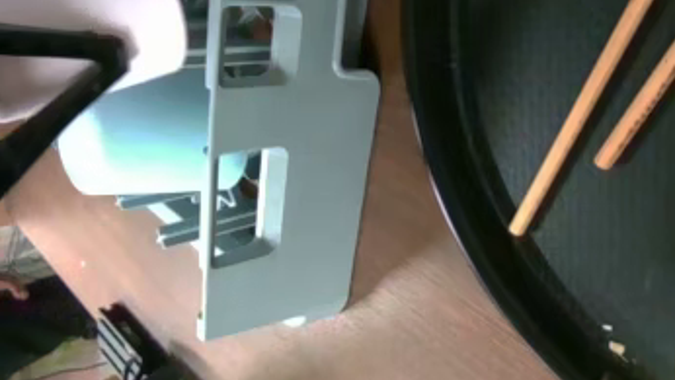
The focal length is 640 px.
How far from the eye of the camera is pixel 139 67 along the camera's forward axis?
0.29 metres

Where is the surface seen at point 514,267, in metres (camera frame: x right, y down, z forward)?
(0.085, 0.038, 0.301)

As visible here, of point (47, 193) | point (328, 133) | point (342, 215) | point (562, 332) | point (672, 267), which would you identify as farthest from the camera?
point (47, 193)

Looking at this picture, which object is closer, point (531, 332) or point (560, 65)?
point (560, 65)

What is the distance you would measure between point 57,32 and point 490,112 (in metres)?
0.19

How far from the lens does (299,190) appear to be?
34.2 centimetres

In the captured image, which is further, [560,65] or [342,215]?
[342,215]

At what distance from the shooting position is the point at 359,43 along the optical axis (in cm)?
34.0

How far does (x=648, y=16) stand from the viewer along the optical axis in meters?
0.23

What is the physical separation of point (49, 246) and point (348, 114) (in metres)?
0.63

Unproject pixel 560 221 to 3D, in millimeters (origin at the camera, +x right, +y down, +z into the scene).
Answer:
(102, 14, 281)

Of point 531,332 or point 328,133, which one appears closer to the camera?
point 531,332

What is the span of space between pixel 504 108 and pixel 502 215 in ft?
0.17

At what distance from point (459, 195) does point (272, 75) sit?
108 millimetres

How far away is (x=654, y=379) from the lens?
262mm

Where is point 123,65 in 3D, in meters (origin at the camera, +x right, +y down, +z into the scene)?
(-0.089, -0.053, 0.272)

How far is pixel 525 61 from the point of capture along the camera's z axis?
27.6 centimetres

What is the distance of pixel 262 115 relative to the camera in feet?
1.01

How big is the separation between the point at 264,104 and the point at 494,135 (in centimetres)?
11.1

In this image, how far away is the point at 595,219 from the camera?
267 mm

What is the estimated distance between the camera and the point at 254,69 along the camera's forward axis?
31.3cm

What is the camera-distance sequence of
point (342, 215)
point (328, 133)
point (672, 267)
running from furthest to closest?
point (342, 215)
point (328, 133)
point (672, 267)

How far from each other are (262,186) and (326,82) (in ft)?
0.21
